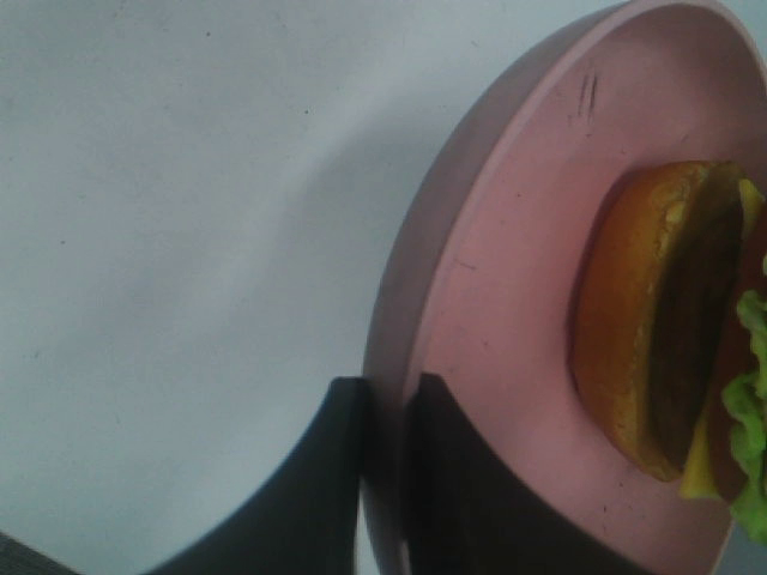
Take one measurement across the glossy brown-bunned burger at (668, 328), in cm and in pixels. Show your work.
Physical span ≈ 8.6 cm
Endpoints: (668, 164), (668, 480)
Apparent span = 480 - 164 = 316 px
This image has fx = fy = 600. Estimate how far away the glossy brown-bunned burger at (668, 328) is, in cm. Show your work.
Depth = focal length · physical span / apparent span = 600 · 8.6 / 316 = 16.3 cm
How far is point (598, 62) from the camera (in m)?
0.153
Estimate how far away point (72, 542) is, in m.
0.256
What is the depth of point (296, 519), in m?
0.070
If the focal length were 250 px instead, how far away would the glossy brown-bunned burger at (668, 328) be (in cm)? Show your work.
Depth = focal length · physical span / apparent span = 250 · 8.6 / 316 = 6.8 cm
